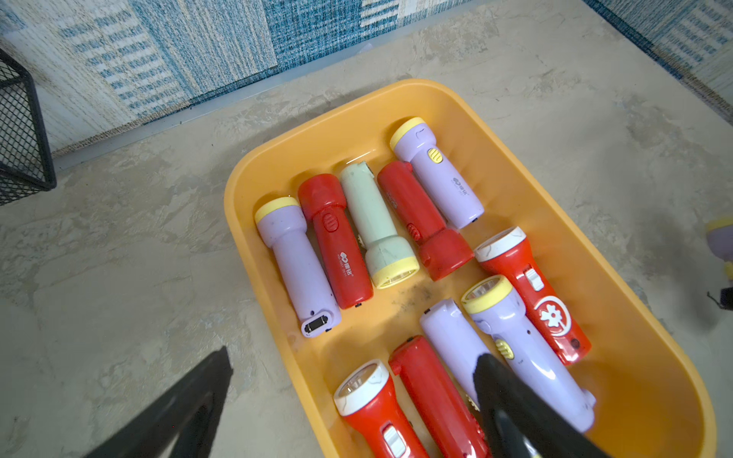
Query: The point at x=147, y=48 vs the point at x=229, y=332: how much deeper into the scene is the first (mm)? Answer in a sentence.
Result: The gap is 43 millimetres.
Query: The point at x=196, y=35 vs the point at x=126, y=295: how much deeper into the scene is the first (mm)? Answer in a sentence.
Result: The gap is 47 millimetres.
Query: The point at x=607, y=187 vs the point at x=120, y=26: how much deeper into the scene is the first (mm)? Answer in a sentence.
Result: The gap is 47 millimetres.
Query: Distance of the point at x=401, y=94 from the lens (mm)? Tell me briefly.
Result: 262 millimetres from the camera.
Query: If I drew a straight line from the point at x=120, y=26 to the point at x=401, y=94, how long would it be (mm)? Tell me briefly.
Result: Estimated: 294 millimetres.
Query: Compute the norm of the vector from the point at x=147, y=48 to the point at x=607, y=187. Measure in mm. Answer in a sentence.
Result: The distance is about 553 millimetres.
